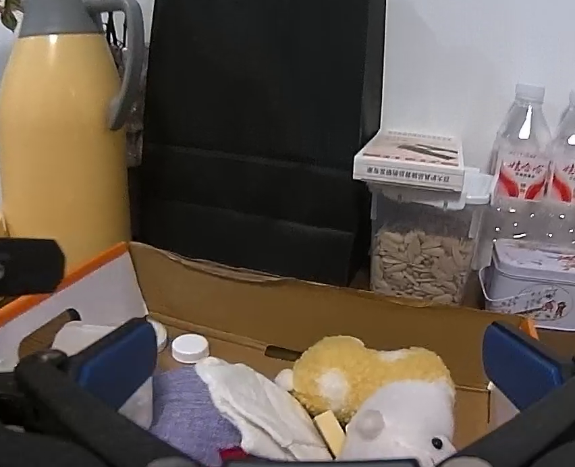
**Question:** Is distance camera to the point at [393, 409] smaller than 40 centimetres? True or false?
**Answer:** true

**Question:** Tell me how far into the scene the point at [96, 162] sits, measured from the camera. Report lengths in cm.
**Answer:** The point at [96, 162] sits about 45.5 centimetres away.

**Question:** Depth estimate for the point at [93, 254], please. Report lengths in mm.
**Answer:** Depth: 477 millimetres.

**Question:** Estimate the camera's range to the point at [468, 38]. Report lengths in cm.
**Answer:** Roughly 50.9 centimetres.

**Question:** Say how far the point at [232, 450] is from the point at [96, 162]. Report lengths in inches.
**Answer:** About 13.0 inches apart.

